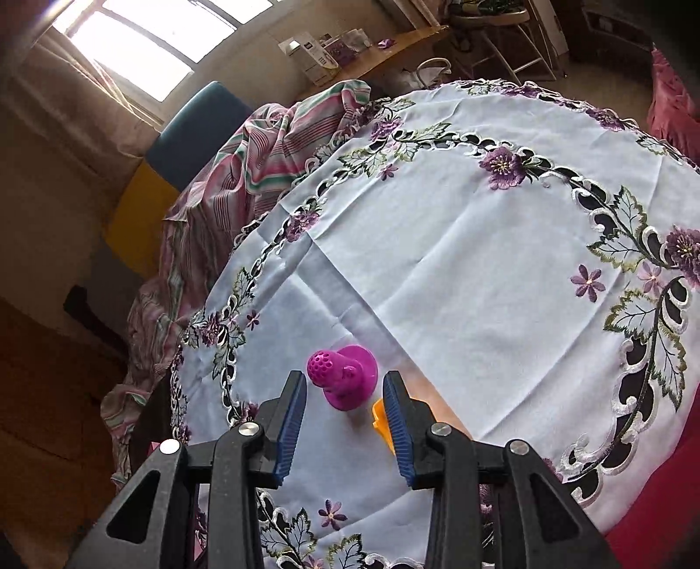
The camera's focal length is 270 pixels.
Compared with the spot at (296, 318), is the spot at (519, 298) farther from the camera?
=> nope
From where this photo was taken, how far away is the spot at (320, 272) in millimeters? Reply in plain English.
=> The spot at (320, 272) sits about 305 mm away.
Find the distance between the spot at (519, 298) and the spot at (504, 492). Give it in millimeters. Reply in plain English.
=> About 147 mm, straight-line.
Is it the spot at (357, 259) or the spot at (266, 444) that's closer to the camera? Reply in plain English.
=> Closer: the spot at (266, 444)
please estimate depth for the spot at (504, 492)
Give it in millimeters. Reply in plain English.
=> That's 53 mm.
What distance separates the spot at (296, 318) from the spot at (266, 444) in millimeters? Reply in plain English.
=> I get 232 mm.
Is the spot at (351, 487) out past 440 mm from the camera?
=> nope
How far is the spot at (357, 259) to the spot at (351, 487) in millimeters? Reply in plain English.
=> Looks like 215 mm.
